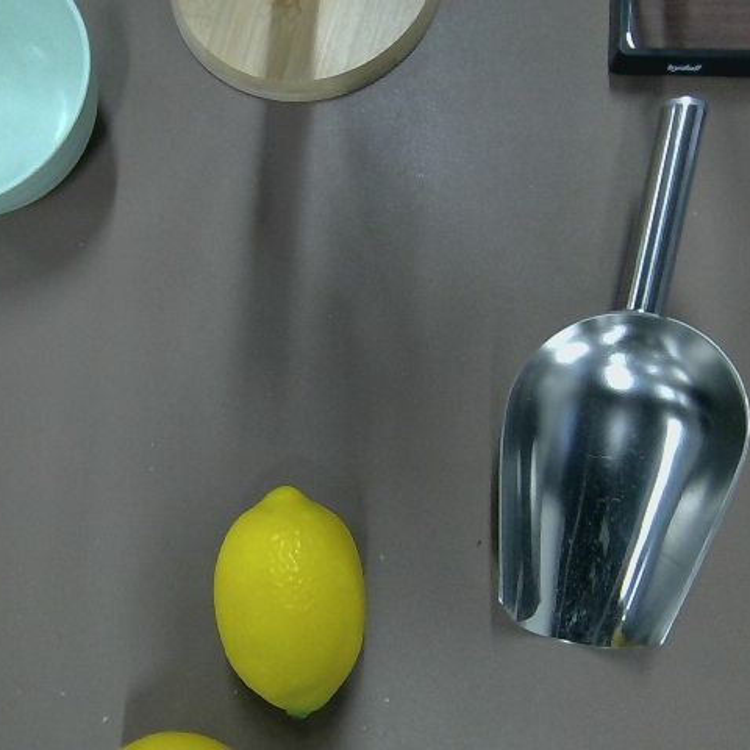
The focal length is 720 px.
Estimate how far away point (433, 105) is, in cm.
37.6
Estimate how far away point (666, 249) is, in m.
0.310
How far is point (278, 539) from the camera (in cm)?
29.2
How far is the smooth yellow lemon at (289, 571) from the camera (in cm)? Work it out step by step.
True size ≈ 9.1 cm
Edges: (289, 488), (289, 713)
Apparent size = 713 - 488 = 225 px
Distance = focal length · true size / apparent size = 720 · 9.1 / 225 = 29.1 cm
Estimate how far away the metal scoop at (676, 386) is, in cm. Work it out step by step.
True size ≈ 8.4 cm
Edges: (548, 342), (747, 411)
Apparent size = √((747 - 548)² + (411 - 342)²) = 211 px
Distance = focal length · true size / apparent size = 720 · 8.4 / 211 = 28.7 cm
